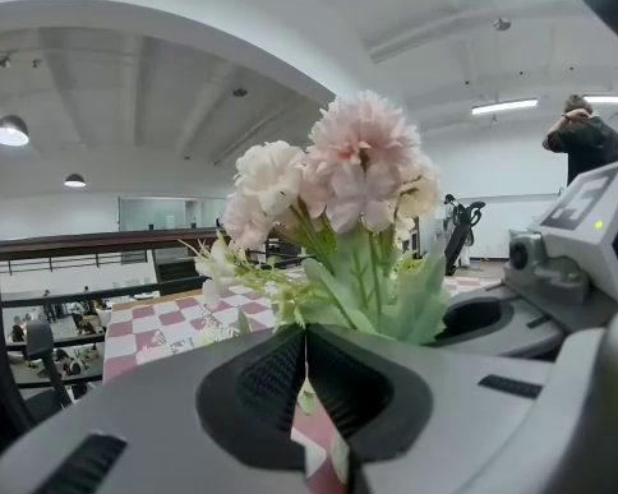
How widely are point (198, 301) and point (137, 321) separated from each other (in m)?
0.18

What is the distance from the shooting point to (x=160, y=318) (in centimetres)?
39.7

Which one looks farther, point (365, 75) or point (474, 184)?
point (474, 184)

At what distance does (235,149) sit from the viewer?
450.6 centimetres

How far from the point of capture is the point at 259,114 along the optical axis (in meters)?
3.17

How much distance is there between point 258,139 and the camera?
4.13 meters

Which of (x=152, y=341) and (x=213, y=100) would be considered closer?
(x=152, y=341)

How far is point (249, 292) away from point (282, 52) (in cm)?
154.3

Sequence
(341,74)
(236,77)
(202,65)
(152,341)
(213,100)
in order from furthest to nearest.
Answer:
(213,100) → (236,77) → (202,65) → (341,74) → (152,341)

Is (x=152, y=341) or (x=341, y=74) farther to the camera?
(x=341, y=74)

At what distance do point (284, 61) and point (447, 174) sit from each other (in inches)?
176.51

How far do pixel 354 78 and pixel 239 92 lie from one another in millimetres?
1426

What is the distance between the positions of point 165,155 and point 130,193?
131.5cm

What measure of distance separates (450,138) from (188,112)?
568.3 cm

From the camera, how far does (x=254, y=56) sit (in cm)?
89.7

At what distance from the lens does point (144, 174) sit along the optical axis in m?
3.68

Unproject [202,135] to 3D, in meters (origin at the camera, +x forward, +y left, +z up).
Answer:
(3.608, 2.420, 2.510)

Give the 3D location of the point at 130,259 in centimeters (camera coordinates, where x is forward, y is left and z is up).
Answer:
(394.4, 464.5, -42.4)

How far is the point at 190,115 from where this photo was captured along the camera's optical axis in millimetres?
2836

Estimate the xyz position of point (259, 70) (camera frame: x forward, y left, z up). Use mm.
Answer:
(1037, 341, 1258)

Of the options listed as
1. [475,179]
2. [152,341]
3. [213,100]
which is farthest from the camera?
[475,179]

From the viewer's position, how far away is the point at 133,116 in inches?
92.56

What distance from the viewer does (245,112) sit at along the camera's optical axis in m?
3.07
